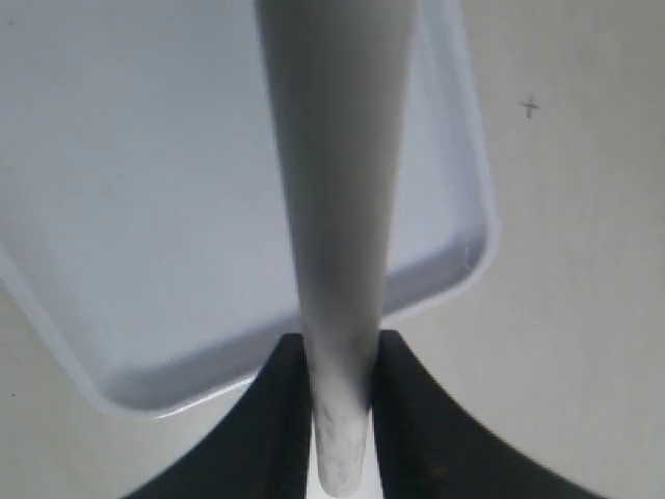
Operator: I'd like the distance from the camera to the point at (637, 422). Give it in cm.
Robot: 33.0
Operator: I'm trying to figure out how much farther back the point at (16, 30) is than the point at (415, 428). Any idea, in cm?
Robot: 8.9
Operator: Which is closer: the point at (97, 341), the point at (228, 472)?
Robot: point at (228, 472)
Operator: Camera distance of the point at (67, 260), in cm?
Robot: 19.7
Operator: What's the camera depth reading for the point at (607, 194), in cm?
Robot: 25.5
